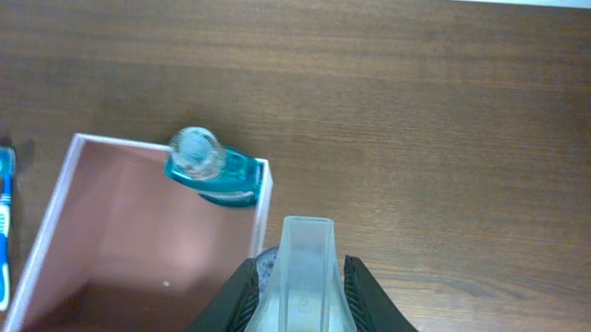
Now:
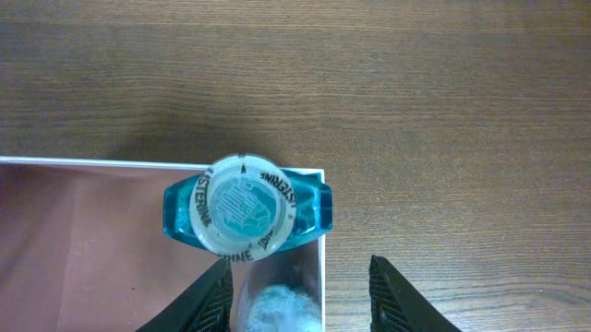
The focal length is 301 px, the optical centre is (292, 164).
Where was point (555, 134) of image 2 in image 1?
[478, 162]
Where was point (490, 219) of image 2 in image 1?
[414, 221]
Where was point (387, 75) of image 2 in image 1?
[346, 108]
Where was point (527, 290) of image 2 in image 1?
[437, 278]
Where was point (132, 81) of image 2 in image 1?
[169, 101]
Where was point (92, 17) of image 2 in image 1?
[150, 59]
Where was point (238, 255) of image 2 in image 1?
moved
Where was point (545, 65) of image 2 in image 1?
[476, 108]
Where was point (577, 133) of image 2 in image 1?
[497, 163]
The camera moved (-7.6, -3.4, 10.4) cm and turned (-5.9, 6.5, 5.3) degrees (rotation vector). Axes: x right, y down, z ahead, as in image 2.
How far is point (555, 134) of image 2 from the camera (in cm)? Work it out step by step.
Match in image 1: (478, 162)
Lens distortion: small
Without the rotation = (478, 162) rotated by (5.9, -6.5, -5.3) degrees = (433, 117)
Disparity in x = 433 − 555 = -122 px
Pixels from centre = 433 − 292 = 141 px
Depth = (focal length × move right − pixels from centre × move ahead) / disparity = (301 × (-7.6) − 141 × 10.4) / (-122) = (-2287.6 − 1466.4) / (-122) = -3754 / (-122) = 30.8 cm
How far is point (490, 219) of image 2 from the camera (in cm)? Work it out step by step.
Match in image 1: (414, 221)
Lens distortion: small
Without the rotation = (414, 221) rotated by (5.9, -6.5, -5.3) degrees = (378, 179)
Disparity in x = 378 − 490 = -112 px
Pixels from centre = 378 − 292 = 86 px
Depth = (focal length × move right − pixels from centre × move ahead) / disparity = (301 × (-7.6) − 86 × 10.4) / (-112) = (-2287.6 − 894.4) / (-112) = -3182 / (-112) = 28.4 cm
